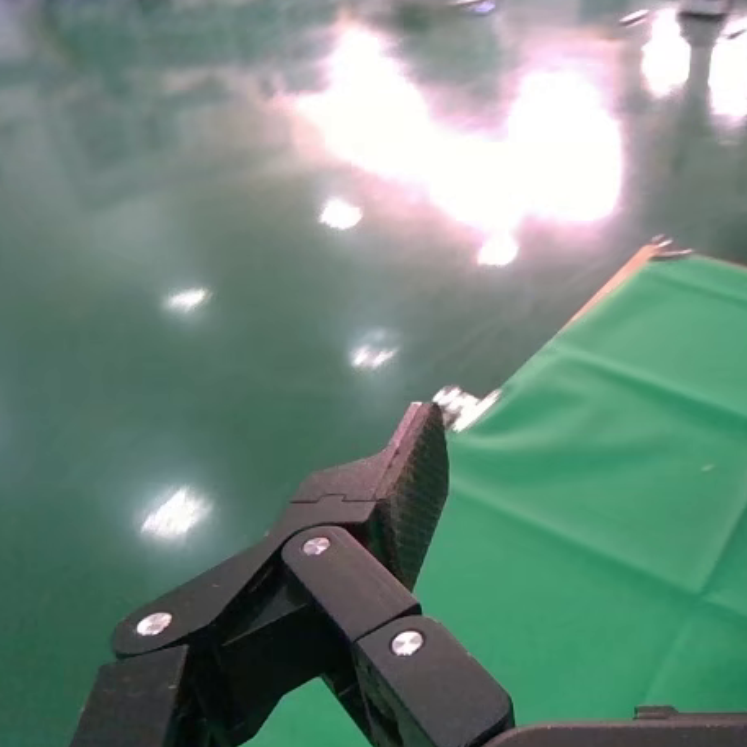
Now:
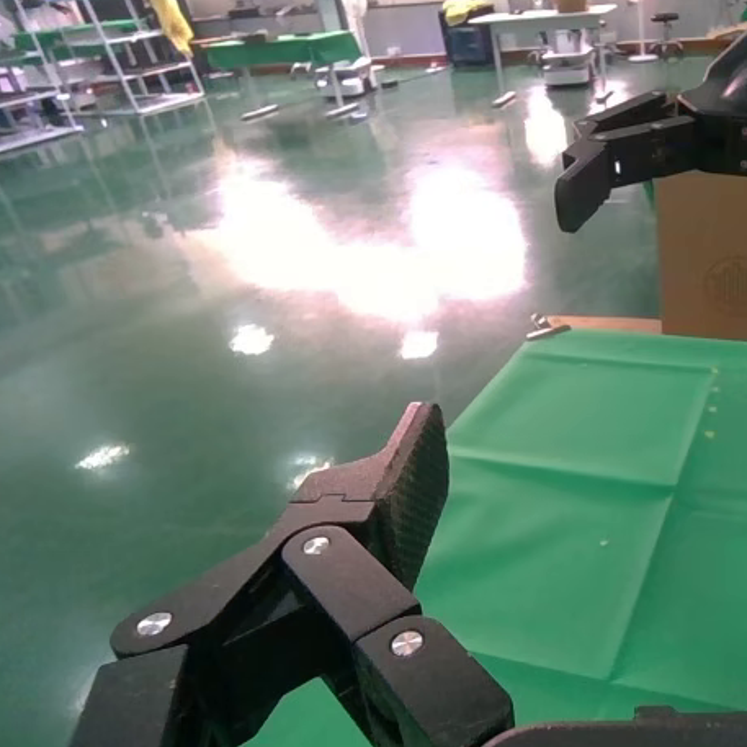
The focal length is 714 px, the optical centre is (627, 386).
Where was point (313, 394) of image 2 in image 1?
[402, 277]
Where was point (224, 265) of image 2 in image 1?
[327, 136]
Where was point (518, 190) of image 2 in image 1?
[631, 113]
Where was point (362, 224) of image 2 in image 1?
[471, 120]
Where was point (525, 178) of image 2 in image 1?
[637, 103]
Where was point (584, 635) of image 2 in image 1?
[680, 550]
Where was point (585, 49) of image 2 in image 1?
out of view
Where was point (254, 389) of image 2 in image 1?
[346, 261]
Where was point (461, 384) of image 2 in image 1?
[556, 293]
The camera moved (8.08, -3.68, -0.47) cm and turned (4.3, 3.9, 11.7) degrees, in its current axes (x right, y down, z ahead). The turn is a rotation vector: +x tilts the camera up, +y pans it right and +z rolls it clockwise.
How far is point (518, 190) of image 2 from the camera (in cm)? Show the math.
In image 1: (631, 113)
Lens distortion: small
Without the rotation = (631, 113) rotated by (-4.3, -3.9, -11.7) degrees = (534, 181)
Shift in x = 534 − 518 = 16 px
Pixels from centre = 534 − 627 = -93 px
Depth = (focal length × move right − pixels from centre × move ahead) ÷ shift = (714 × 8.08 − (-93) × (-0.47)) ÷ 16 = (5769.12 − 43.71) ÷ 16 = 5725.41 ÷ 16 = 357.8 cm
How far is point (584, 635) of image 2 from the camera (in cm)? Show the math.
In image 1: (680, 550)
Lens distortion: small
Without the rotation = (680, 550) rotated by (-4.3, -3.9, -11.7) degrees = (670, 597)
Shift in x = 670 − 584 = 86 px
Pixels from centre = 670 − 627 = 43 px
Depth = (focal length × move right − pixels from centre × move ahead) ÷ shift = (714 × 8.08 − 43 × (-0.47)) ÷ 86 = (5769.12 − (-20.21)) ÷ 86 = 5789.33 ÷ 86 = 67.3 cm
